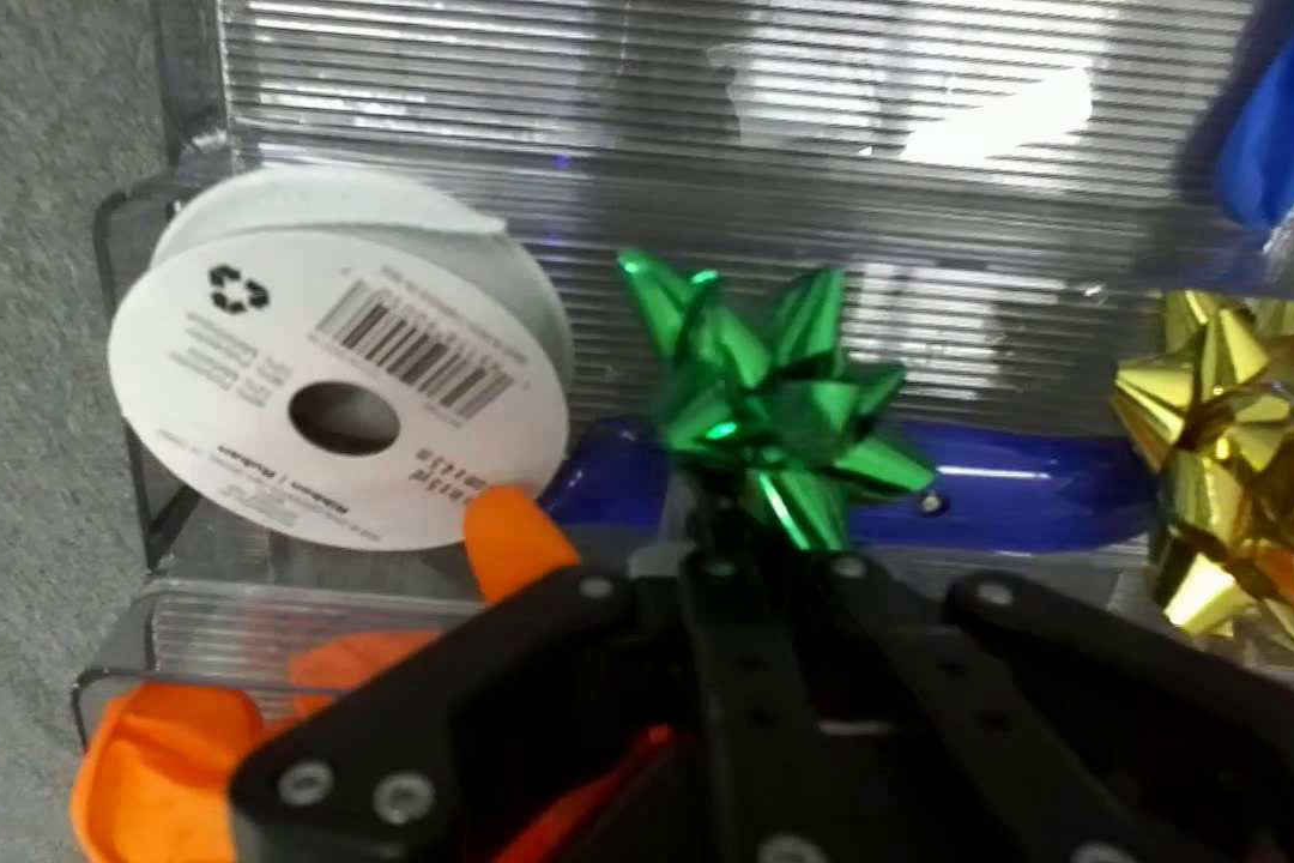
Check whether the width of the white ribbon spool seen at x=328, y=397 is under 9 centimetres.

Yes.

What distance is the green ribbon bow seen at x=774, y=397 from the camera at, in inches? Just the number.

5.5

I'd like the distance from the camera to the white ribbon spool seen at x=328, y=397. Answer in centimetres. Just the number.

15.6

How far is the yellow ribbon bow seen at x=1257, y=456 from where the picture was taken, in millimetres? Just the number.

155

